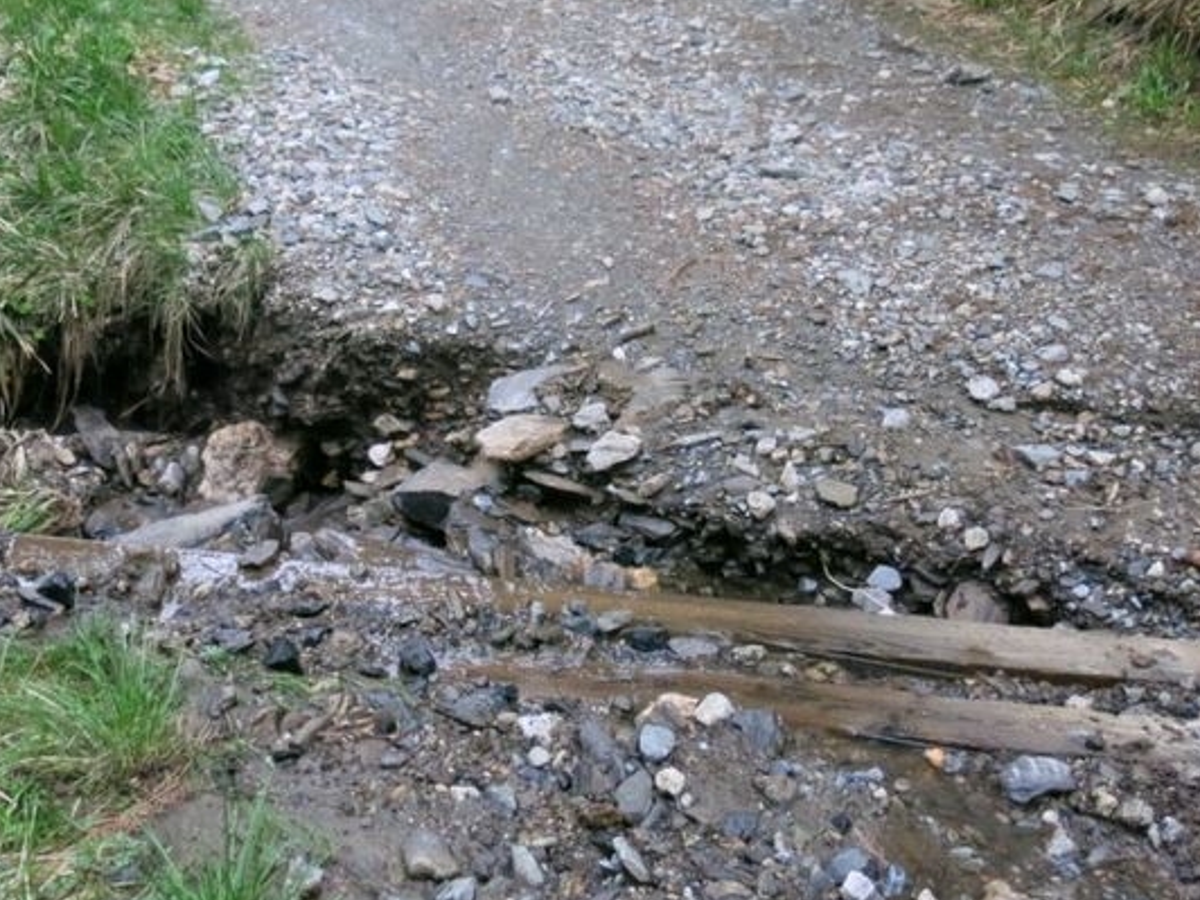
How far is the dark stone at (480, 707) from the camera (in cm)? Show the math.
Edges: (436, 708), (514, 703)
Actual size ~ 19.6 cm
Size in pixels = sqrt((514 - 436)**2 + (708 - 703)**2) = 78 px
Focal length ~ 1470 px
Distance = focal length * actual size / size in pixels = 1470 * 19.6 / 78 = 369.4 cm
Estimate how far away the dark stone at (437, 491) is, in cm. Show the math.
Edges: (409, 524), (479, 460)
Actual size ~ 30.4 cm
Size in pixels = sqrt((479 - 409)**2 + (524 - 460)**2) = 95 px
Distance = focal length * actual size / size in pixels = 1470 * 30.4 / 95 = 470.4 cm
